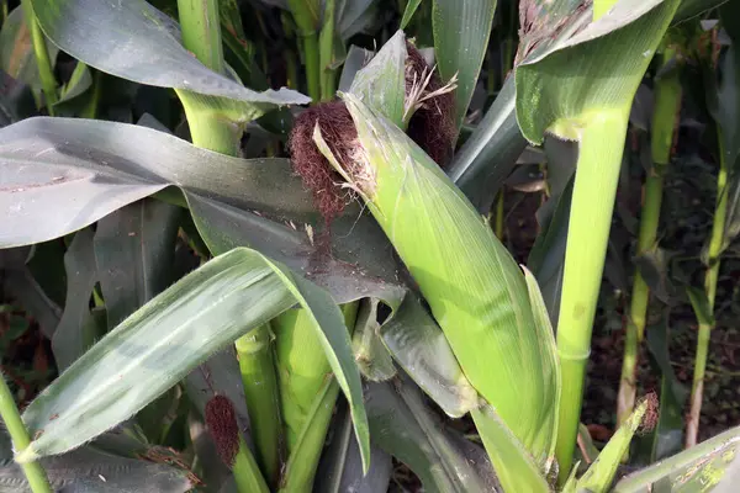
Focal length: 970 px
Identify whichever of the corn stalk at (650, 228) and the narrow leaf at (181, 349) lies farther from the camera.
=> It's the corn stalk.
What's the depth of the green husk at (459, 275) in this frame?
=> 57 centimeters, roughly.
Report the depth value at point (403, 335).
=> Roughly 60 centimeters from the viewpoint.
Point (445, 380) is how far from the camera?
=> It's roughly 60 centimeters from the lens.
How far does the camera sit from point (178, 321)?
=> It's 53 centimeters away.
